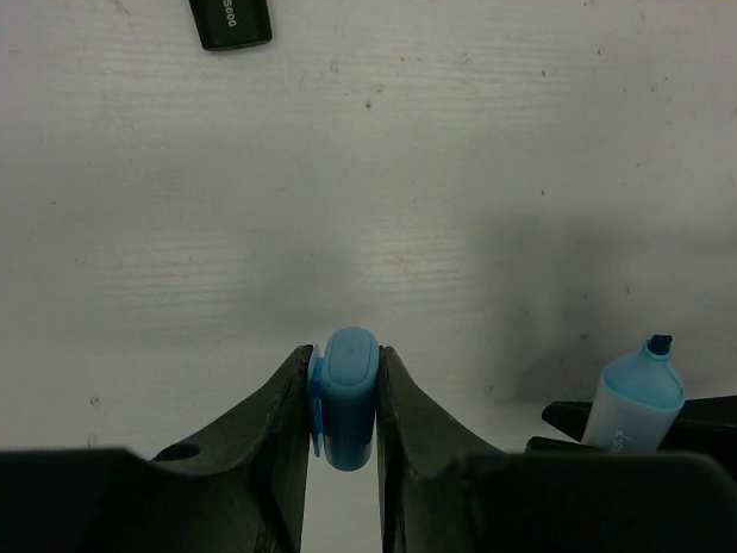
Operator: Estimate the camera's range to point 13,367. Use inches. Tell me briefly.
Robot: Along the camera's viewing axis, point 13,367 is 7.4 inches out.
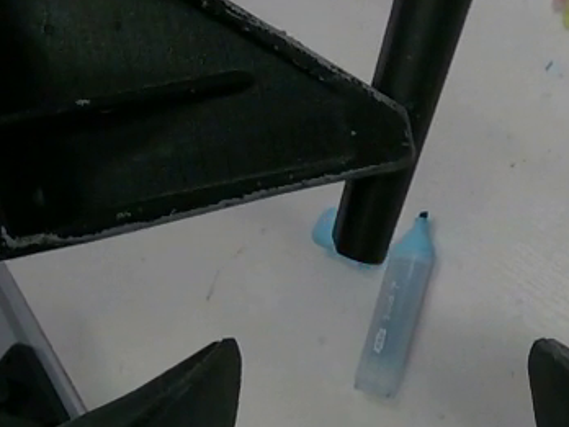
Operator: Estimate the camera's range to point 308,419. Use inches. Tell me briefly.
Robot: Along the camera's viewing axis, point 308,419 is 13.6 inches out.
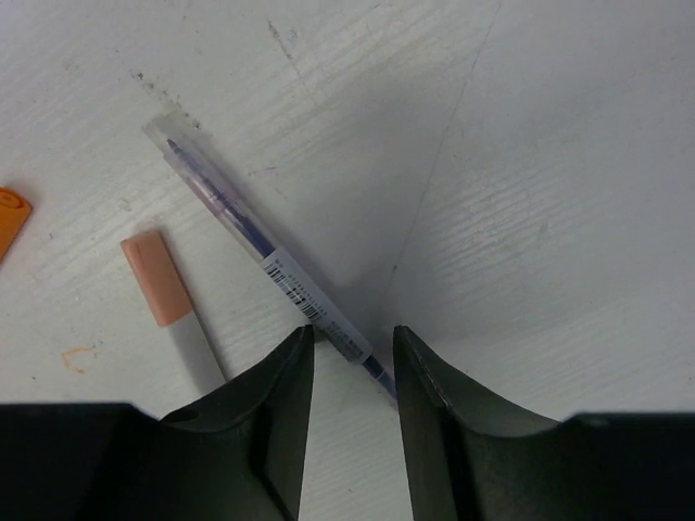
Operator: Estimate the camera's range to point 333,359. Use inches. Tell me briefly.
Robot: Along the camera's viewing axis, point 333,359 is 6.2 inches out.
